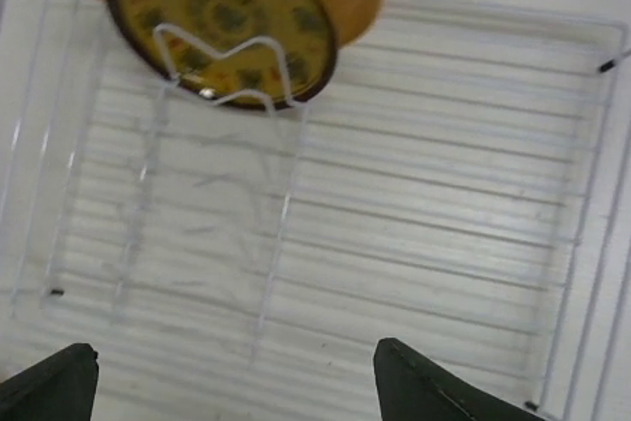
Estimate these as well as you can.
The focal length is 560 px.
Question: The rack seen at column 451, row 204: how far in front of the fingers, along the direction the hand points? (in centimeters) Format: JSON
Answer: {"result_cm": 20.9}

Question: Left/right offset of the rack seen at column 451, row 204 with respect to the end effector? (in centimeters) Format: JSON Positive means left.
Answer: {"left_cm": -14.4}

